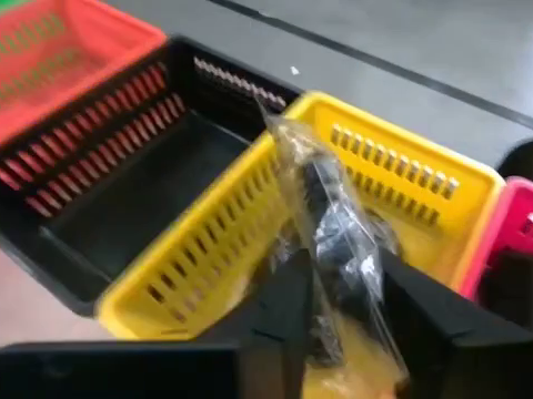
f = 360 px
Is the gripper's aim off the yellow bin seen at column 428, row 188 by no more than 4cm? True or false?
False.
How far must the jaws travel forward to reach the level of the yellow bin?
Looks like 9.0cm.
